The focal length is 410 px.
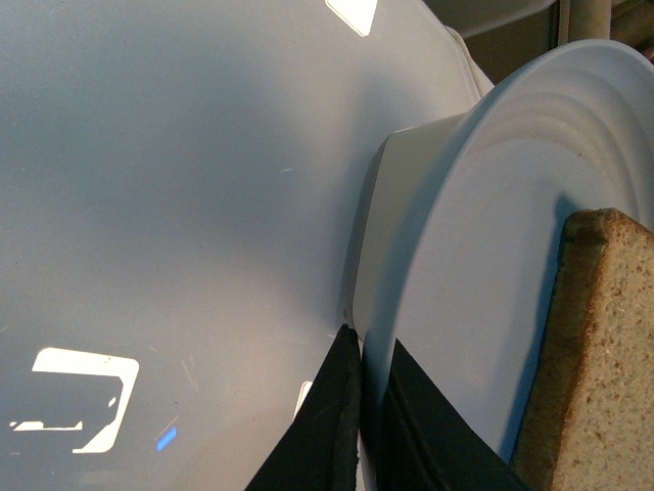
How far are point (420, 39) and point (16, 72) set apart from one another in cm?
47.5

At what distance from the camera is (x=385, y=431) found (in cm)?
7.8

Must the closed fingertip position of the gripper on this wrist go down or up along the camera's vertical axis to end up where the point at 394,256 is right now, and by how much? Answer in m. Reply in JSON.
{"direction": "up", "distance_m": 0.020}

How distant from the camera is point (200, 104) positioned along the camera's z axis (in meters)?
0.352

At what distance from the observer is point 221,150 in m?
0.364

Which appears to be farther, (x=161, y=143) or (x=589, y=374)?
(x=161, y=143)

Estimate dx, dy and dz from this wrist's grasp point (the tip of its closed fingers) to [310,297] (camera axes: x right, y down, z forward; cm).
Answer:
(-2.6, 2.7, 32.1)

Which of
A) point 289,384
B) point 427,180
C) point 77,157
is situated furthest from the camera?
point 289,384

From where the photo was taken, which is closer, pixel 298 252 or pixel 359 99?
pixel 298 252

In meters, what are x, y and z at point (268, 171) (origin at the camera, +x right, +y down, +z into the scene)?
(-0.056, -0.077, 0.394)

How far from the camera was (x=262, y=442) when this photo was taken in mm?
383

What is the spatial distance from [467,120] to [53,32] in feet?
1.033

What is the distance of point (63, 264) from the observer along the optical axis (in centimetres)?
28.4

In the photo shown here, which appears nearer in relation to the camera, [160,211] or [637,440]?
[637,440]

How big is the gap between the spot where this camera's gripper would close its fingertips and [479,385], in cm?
6.0

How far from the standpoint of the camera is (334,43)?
45.6 centimetres

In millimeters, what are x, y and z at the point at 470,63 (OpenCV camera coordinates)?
(228, -295, 640)

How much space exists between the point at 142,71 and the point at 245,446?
13.13 inches

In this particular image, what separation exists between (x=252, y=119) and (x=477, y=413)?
0.329 metres

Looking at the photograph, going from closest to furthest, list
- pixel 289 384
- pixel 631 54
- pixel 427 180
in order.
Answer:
pixel 427 180 < pixel 631 54 < pixel 289 384

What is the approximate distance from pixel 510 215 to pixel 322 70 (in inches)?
14.14

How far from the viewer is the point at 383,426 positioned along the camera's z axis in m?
0.079

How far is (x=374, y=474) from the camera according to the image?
8.4cm

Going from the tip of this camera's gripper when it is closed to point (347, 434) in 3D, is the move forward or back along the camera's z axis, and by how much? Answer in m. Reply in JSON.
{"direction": "back", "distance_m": 0.034}

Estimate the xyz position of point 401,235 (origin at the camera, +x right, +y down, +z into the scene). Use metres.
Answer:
(0.016, -0.003, 0.090)

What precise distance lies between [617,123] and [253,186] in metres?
0.290

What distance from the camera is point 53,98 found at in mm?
281
